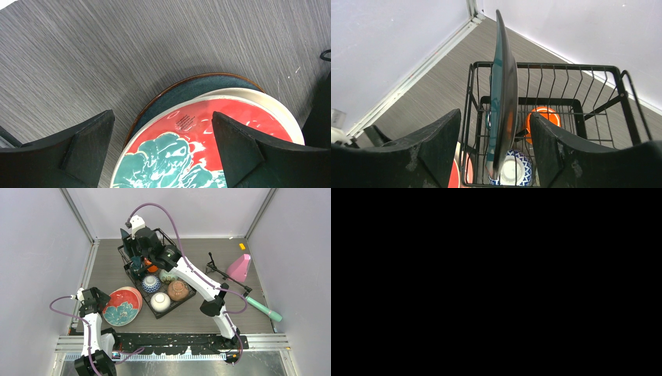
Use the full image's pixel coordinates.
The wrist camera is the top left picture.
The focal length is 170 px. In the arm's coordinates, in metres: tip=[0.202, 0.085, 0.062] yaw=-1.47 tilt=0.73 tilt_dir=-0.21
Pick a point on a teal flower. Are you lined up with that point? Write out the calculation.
Teal flower: at (180, 152)
Going straight down, the gripper lands at: (157, 109)
Error right in the picture ≈ 0.024 m
Error up in the picture ≈ -0.048 m
Picture right, in the arm's axes = (cos(yaw), sin(yaw)) = (cos(-1.47), sin(-1.47)) = (0.101, -0.995)
Picture up, in the arm's axes = (-sin(yaw), cos(yaw)) = (0.995, 0.101)
Move = error right · picture right + error up · picture up = 0.024 · (0.101, -0.995) + (-0.048) · (0.995, 0.101) = (-0.045, -0.029) m
New position = tip + move = (0.202, 0.085) + (-0.045, -0.029) = (0.157, 0.056) m
Distance to move = √((-0.045)² + (-0.029)²) = 0.054 m
Lined up (within 0.02 m)? 0.054 ≥ 0.02, so no
